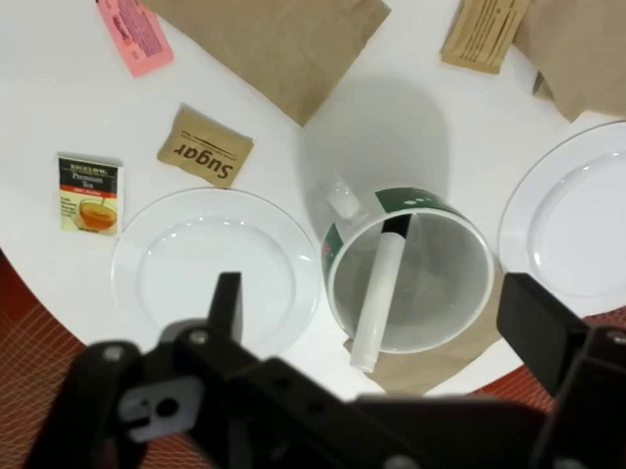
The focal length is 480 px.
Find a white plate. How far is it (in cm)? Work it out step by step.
Position in the image: (210, 238)
Endpoints: (118, 241), (317, 289)
Span in pixels = sqrt((317 - 118)^2 + (289 - 241)^2) = 205 px
Real span: about 18.0 cm
Distance = focal length * real span / span in pixels = 480 * 18.0 / 205 = 42.1 cm
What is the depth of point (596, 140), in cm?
39.1
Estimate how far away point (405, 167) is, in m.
0.396
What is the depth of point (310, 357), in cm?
47.7
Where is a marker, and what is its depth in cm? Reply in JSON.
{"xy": [379, 296], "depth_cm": 33.9}
